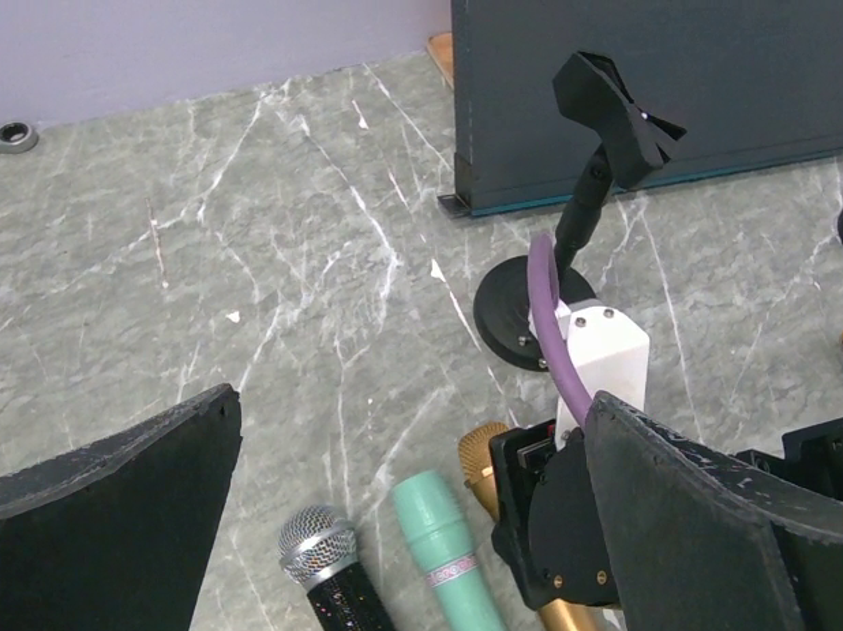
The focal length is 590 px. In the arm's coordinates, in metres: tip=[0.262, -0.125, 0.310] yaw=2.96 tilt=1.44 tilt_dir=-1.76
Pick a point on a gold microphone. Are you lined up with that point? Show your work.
Gold microphone: pixel (568, 620)
Spot straight below the gripper: (384, 581)
Gap right in the image ≈ 0.117 m
Gap up in the image ≈ -0.024 m
Image right, in the arm's axes = (cos(yaw), sin(yaw)) = (cos(2.96), sin(2.96)) = (-0.984, 0.181)
Image up, in the arm's axes = (-sin(yaw), cos(yaw)) = (-0.181, -0.984)
Move = gap right × image right + gap up × image up = 0.117 × (-0.984, 0.181) + (-0.024) × (-0.181, -0.984) = (-0.111, 0.045) m
Goal = tip + move = (0.262, -0.125) + (-0.111, 0.045) = (0.151, -0.080) m
Length of the move = √((-0.111)² + 0.045²) = 0.120 m
Lined up (within 0.02 m)? 0.120 ≥ 0.02, so no
